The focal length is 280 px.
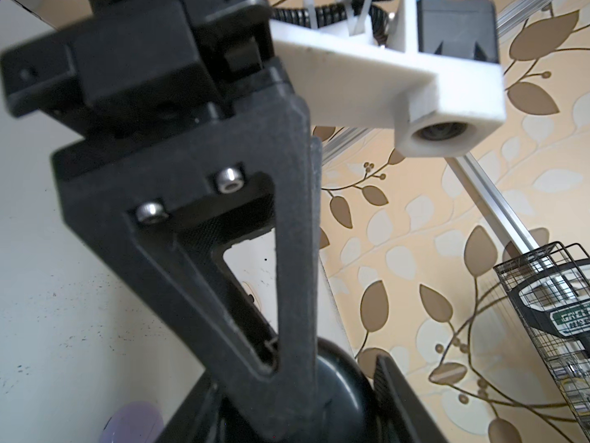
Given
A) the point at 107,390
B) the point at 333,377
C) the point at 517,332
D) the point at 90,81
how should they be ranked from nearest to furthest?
the point at 90,81 → the point at 333,377 → the point at 107,390 → the point at 517,332

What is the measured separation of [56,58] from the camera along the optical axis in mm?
62

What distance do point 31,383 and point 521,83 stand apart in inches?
36.37

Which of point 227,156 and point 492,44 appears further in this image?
point 492,44

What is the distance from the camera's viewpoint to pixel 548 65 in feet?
1.985

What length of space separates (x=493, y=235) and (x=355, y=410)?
64.1cm

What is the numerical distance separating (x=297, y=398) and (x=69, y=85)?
0.090 m

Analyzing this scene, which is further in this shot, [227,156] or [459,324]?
[459,324]

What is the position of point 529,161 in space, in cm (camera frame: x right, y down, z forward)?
(49.7, -11.9, 58.1)

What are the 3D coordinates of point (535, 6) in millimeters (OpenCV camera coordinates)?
(567, -476, 639)

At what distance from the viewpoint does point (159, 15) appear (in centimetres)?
6.3

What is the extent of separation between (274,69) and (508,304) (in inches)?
25.91

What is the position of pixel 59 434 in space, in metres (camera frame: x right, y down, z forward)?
(-0.173, 0.146, 0.211)

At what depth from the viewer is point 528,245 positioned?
0.528m

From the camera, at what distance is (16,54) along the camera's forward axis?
0.204 ft

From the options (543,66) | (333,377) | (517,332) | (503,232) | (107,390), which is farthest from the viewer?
(543,66)

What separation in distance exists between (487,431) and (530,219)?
1.275 feet

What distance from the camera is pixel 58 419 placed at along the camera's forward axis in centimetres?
21.3

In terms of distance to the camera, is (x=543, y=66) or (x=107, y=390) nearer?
(x=107, y=390)

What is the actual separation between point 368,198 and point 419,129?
663 millimetres

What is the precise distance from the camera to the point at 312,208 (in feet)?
0.238

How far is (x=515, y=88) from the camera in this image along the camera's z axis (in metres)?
0.633

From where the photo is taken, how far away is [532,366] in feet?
1.648
